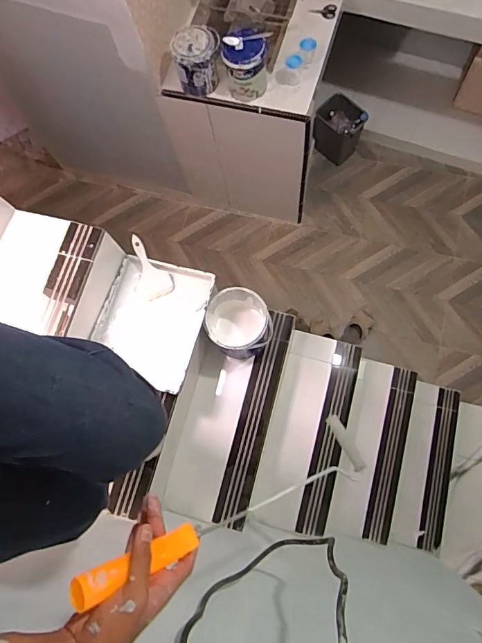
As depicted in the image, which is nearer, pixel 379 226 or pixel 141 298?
pixel 141 298

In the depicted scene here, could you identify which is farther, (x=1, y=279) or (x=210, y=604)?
(x=1, y=279)

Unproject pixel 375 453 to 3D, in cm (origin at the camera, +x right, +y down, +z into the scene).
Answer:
(56.4, 55.5, 167.9)

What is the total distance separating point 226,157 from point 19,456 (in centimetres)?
188.7

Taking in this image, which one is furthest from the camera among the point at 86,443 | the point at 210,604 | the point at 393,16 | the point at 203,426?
the point at 393,16

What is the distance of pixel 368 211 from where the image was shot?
243.8 centimetres

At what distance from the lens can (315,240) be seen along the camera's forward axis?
2409mm

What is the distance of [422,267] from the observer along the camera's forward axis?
7.581 ft

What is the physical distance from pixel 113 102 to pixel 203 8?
0.581 meters

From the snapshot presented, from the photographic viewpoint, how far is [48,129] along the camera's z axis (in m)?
2.195

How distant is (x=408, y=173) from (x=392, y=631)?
243.5 cm

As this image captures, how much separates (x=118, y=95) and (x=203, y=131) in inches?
15.76

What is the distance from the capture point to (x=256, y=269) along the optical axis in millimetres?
2392

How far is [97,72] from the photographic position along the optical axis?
5.509 ft

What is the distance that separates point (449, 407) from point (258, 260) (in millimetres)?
1282

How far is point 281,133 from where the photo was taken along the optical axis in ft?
5.602

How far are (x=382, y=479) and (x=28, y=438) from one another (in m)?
1.604

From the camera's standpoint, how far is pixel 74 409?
1.265ft

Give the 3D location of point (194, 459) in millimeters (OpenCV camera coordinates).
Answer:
(-150, 449, 1298)

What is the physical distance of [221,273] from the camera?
2.406m

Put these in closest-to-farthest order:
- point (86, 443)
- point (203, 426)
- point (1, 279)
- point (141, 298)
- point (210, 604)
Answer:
point (86, 443)
point (210, 604)
point (1, 279)
point (141, 298)
point (203, 426)

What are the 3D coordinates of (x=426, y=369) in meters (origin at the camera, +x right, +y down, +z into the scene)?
(0.996, 0.258, 2.138)

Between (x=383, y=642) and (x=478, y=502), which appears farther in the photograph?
(x=478, y=502)
